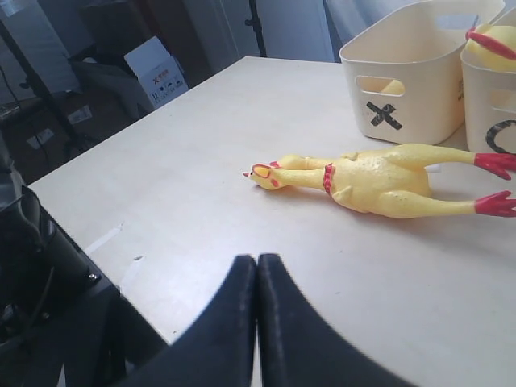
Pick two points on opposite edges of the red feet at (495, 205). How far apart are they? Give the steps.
True span ~ 2.2 cm
Edges: (495, 193), (495, 215)
Span in pixels = 215 - 193 = 22 px
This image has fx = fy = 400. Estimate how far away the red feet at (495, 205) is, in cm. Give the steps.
Distance = focal length * true span / span in pixels = 400 * 2.2 / 22 = 40.0 cm
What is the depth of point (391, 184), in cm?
47.3
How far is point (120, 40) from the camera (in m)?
2.14
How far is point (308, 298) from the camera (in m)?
0.46
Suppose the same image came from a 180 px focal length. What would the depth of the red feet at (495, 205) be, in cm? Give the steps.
Distance = focal length * true span / span in pixels = 180 * 2.2 / 22 = 18.0 cm
